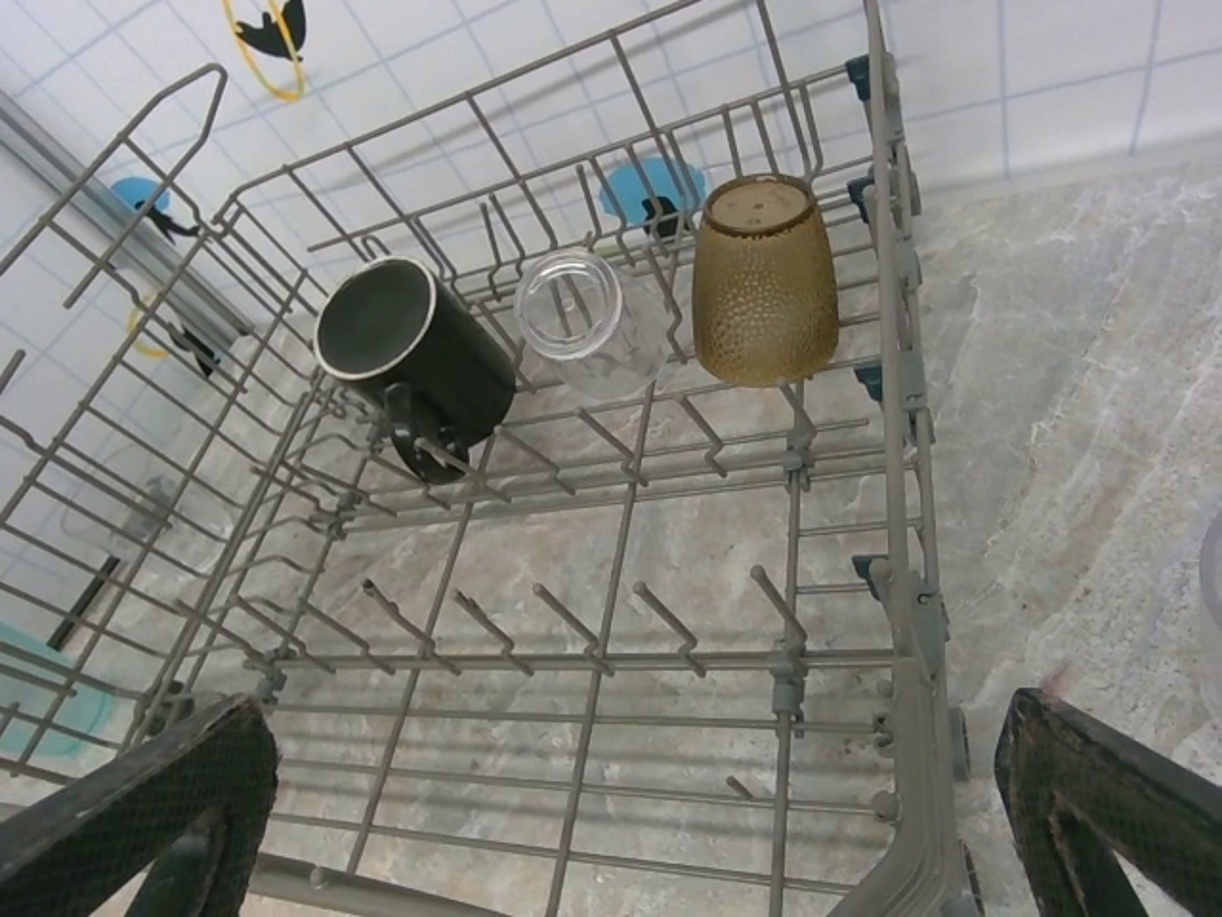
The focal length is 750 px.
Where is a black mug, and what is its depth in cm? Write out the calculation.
Location: (396, 335)
Edge pixels: (343, 281), (483, 439)
Size in the image = sqrt((483 - 343)**2 + (439 - 281)**2) = 211 px
True size ~ 12.1 cm
Depth = focal length * true size / size in the image = 750 * 12.1 / 211 = 43.0 cm
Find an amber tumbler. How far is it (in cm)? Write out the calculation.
Location: (766, 319)
Edge pixels: (755, 177), (771, 385)
Size in the image = sqrt((771 - 755)**2 + (385 - 177)**2) = 209 px
True size ~ 9.6 cm
Depth = focal length * true size / size in the image = 750 * 9.6 / 209 = 34.4 cm
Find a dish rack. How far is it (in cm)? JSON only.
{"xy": [625, 669], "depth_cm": 35.1}
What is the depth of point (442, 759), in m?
0.391
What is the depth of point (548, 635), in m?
0.409
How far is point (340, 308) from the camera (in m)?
0.423
